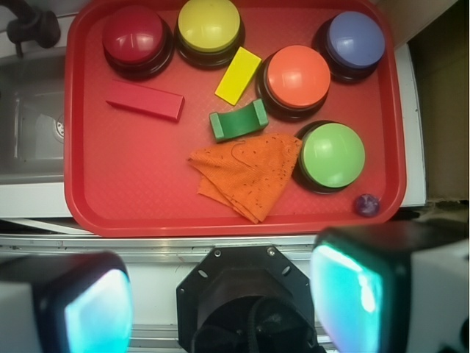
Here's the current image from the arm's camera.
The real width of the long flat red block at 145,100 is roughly 29 millimeters.
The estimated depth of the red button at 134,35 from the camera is 258 millimeters.
